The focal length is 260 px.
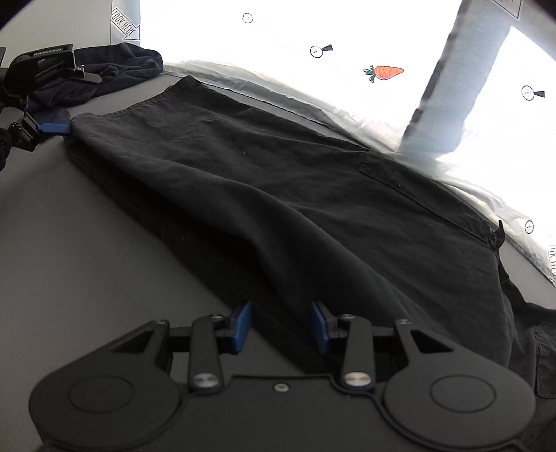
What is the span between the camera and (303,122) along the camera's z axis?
467 millimetres

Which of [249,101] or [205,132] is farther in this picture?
[249,101]

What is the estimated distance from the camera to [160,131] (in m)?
0.30

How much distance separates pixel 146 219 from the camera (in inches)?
8.11

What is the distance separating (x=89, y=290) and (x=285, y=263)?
5.80 inches

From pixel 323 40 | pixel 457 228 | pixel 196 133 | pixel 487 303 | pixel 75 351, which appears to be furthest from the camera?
pixel 323 40

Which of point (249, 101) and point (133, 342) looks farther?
point (249, 101)

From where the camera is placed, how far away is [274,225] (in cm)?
15.8

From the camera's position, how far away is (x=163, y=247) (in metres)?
0.19

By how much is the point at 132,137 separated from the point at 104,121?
83mm

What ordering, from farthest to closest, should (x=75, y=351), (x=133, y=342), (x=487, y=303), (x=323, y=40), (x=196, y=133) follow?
(x=323, y=40)
(x=196, y=133)
(x=487, y=303)
(x=75, y=351)
(x=133, y=342)

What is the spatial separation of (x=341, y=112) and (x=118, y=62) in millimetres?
525

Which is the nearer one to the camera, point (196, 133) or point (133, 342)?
point (133, 342)

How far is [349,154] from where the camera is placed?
0.958 feet

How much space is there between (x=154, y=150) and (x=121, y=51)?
41.0 centimetres

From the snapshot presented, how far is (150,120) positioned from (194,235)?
0.788 feet

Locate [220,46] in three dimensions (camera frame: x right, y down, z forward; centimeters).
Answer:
(-15.6, -46.9, 49.1)

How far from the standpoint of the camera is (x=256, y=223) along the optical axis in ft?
0.53

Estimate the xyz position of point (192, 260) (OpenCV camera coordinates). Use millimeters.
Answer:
(-70, 18, 189)

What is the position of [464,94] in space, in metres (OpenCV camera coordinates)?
(0.320, -0.254, 0.319)

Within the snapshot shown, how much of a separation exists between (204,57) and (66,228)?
22.50 inches

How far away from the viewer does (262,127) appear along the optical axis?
0.35 m

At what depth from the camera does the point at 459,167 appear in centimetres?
40.3
